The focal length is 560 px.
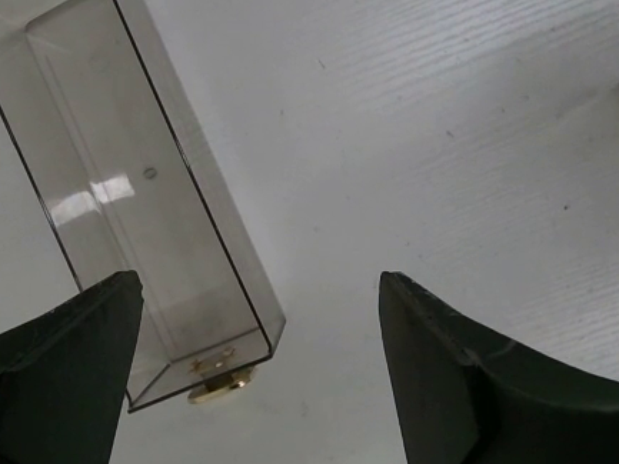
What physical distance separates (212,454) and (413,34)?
27.0 centimetres

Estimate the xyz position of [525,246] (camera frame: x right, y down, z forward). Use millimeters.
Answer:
(117, 8, 311)

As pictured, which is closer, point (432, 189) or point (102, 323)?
point (102, 323)

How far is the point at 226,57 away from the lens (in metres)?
0.31

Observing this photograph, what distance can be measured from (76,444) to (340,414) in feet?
0.80

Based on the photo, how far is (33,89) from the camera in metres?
0.31

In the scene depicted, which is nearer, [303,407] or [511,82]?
[511,82]

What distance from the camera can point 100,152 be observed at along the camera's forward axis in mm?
321

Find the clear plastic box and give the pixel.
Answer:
[109,157]

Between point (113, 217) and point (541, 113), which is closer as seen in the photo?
point (541, 113)

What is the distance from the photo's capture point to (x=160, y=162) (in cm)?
32.0

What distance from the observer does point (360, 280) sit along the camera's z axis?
0.32 metres

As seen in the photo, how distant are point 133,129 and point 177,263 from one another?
82 mm

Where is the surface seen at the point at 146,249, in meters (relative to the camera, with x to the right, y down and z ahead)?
(-0.097, 0.010, 0.326)

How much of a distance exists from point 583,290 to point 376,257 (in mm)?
113

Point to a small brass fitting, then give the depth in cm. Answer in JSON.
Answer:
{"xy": [215, 389], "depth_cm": 28.9}

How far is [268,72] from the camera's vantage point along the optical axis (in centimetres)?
31.0

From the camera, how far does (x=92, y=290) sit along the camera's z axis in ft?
0.40

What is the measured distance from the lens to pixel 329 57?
30.7 cm
